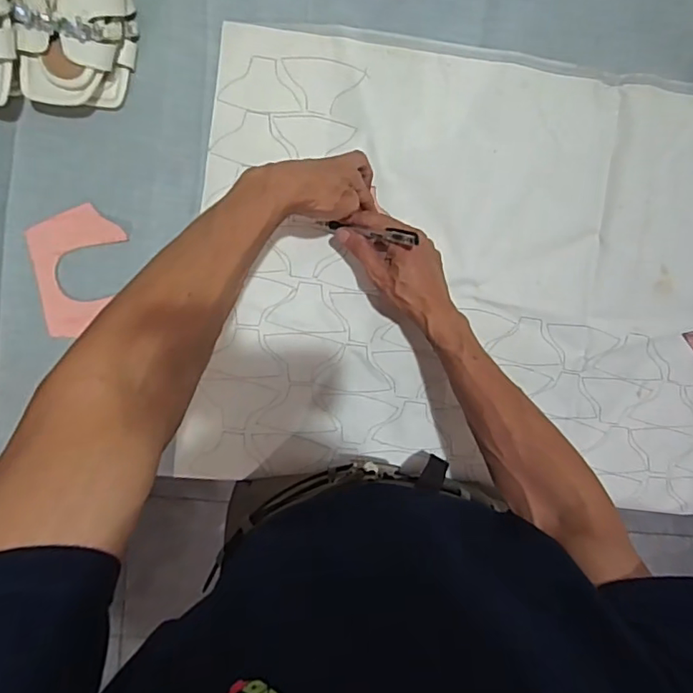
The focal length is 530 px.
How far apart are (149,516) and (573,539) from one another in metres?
1.40

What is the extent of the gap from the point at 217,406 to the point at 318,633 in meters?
0.38

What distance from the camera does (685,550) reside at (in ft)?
4.71

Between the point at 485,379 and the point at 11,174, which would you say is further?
the point at 11,174

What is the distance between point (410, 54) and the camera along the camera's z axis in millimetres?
574

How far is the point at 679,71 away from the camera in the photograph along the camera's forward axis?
22.47 inches

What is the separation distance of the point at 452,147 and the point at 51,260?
0.47m

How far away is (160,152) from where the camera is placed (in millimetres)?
636

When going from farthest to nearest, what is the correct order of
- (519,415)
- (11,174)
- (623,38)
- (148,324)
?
(11,174)
(623,38)
(519,415)
(148,324)

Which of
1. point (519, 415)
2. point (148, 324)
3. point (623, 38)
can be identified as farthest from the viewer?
point (623, 38)

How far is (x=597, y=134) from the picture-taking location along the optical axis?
0.57m

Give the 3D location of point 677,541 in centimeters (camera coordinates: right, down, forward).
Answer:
(95.5, 55.8, 143.2)

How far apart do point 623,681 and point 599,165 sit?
0.53m

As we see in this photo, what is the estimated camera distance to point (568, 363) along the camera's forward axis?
630 mm

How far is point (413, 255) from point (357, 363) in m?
0.17

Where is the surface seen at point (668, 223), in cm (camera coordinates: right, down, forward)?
(38.9, -14.8, 57.7)

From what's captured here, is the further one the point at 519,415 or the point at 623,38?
the point at 623,38

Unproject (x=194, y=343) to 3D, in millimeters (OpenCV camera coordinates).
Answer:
(-90, -4, 357)

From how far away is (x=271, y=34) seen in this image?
1.960ft

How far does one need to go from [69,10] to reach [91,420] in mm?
458

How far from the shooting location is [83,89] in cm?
58.3

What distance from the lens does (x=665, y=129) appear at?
55.6 centimetres

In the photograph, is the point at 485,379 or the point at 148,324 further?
the point at 485,379
